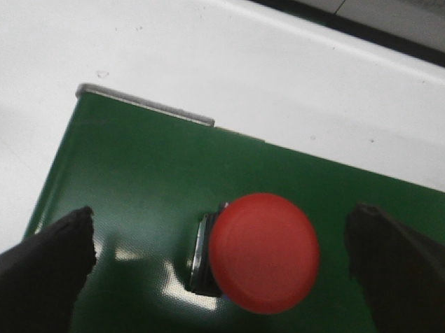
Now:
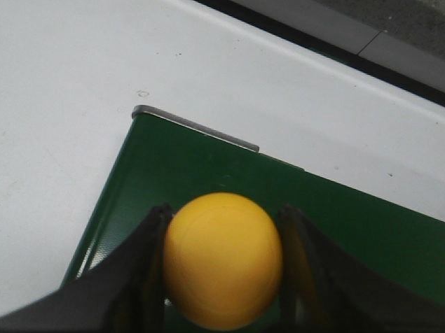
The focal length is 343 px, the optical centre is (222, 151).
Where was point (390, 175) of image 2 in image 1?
[371, 141]
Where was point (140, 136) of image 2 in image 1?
[84, 118]
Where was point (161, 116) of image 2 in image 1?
[105, 94]
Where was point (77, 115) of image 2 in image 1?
[33, 101]
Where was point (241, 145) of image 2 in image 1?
[194, 119]
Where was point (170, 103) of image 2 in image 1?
[133, 81]
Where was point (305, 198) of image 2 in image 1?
[267, 171]
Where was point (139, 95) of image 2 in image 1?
[99, 76]
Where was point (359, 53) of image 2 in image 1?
[336, 12]
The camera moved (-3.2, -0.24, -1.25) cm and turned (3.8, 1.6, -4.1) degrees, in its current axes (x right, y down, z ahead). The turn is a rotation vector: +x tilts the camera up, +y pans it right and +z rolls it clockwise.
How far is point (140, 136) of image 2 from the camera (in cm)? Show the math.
In image 1: (84, 118)
Lens distortion: small
With the camera's turn undone = (84, 118) rotated by (-3.8, -1.6, 4.1) degrees = (75, 130)
Shift in x = 75 - 140 = -65 px
Pixels from centre = 75 - 222 = -147 px
Depth = (focal length × move right - pixels from centre × move ahead) / shift = (343 × (-3.2) - (-147) × (-1.25)) / (-65) = (-1097.6 - 183.75) / (-65) = -1281.35 / (-65) = 19.7 cm
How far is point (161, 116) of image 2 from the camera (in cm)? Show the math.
In image 1: (105, 94)
Lens distortion: small
With the camera's turn undone = (105, 94) rotated by (-3.8, -1.6, 4.1) degrees = (99, 108)
Shift in x = 99 - 161 = -62 px
Pixels from centre = 99 - 222 = -123 px
Depth = (focal length × move right - pixels from centre × move ahead) / shift = (343 × (-3.2) - (-123) × (-1.25)) / (-62) = (-1097.6 - 153.75) / (-62) = -1251.35 / (-62) = 20.2 cm
